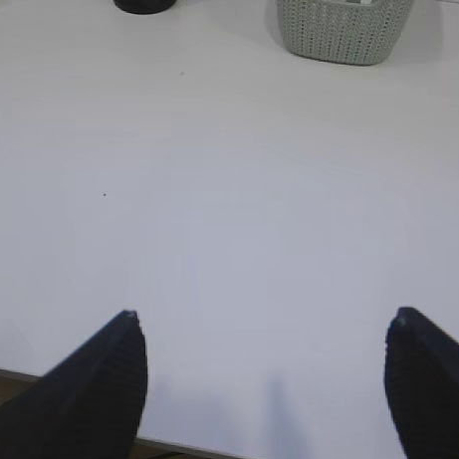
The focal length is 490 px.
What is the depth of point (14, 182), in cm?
42.5
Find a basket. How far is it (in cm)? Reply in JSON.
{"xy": [344, 28], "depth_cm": 50.6}
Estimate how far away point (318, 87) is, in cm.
52.5
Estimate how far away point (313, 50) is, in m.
0.539
